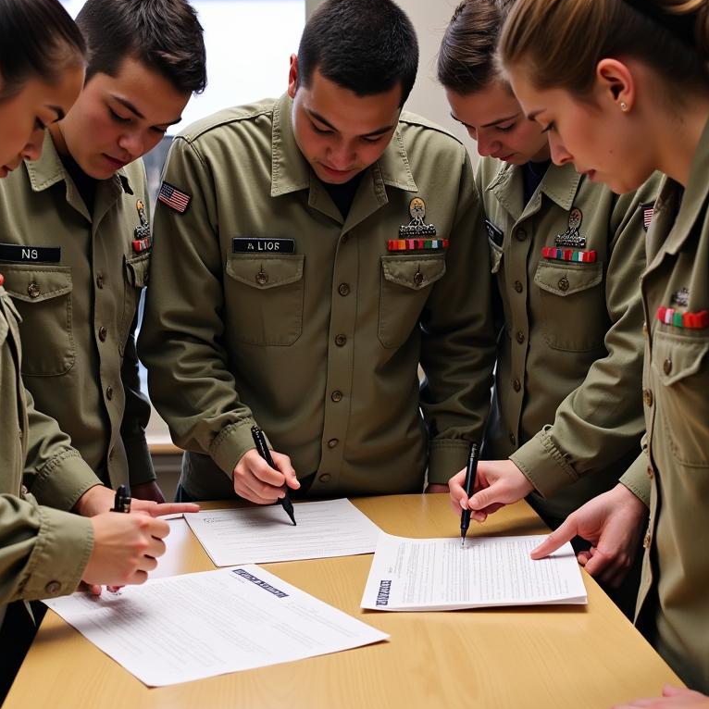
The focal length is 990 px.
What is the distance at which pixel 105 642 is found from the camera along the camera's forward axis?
1.24 m

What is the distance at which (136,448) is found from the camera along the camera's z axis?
1.99 meters

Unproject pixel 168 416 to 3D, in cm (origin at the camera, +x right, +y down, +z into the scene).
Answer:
(-34, 11, 180)

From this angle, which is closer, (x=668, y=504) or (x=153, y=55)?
(x=668, y=504)

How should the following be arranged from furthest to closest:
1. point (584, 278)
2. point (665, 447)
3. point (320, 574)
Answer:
point (584, 278), point (320, 574), point (665, 447)

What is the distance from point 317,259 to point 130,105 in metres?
0.44

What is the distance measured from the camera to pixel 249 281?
1807 millimetres

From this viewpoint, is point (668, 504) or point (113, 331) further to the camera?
point (113, 331)

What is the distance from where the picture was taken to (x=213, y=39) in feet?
11.5

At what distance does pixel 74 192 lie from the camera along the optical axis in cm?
168

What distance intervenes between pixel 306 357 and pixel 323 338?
0.05 m

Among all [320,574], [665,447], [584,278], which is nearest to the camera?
[665,447]

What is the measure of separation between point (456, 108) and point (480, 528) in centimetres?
77

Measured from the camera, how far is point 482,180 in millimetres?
2067

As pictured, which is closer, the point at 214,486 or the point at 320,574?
the point at 320,574

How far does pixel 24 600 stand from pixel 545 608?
68 centimetres

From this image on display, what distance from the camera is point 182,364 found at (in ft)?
5.81

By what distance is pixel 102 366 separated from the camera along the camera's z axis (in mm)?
1746

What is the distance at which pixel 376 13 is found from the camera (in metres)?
1.71

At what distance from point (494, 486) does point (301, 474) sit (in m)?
0.40

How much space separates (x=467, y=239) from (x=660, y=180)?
387 millimetres

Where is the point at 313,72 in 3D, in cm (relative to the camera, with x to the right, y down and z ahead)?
(-7, -49, 170)

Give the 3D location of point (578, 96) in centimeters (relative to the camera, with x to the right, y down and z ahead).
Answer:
(25, -29, 112)
